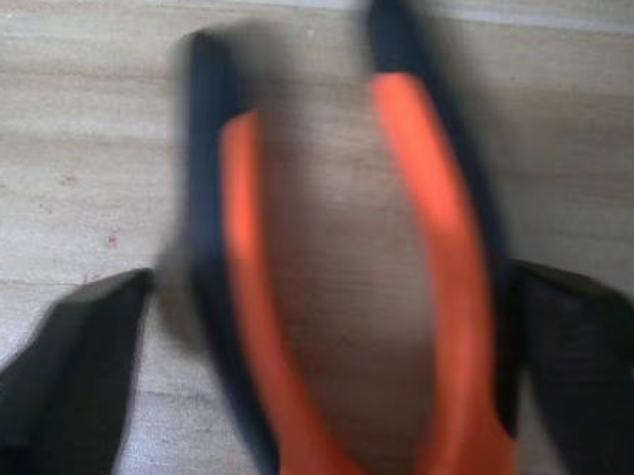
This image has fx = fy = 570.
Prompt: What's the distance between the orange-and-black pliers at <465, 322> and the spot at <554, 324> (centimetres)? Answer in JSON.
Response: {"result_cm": 1.3}

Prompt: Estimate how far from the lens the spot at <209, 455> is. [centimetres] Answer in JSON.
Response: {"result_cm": 10.5}

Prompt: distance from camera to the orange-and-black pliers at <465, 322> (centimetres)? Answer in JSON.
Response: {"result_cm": 9.4}

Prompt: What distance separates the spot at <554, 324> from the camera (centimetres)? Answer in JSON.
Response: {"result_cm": 8.8}

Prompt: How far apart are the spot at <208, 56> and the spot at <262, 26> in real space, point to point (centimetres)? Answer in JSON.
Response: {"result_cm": 2.1}

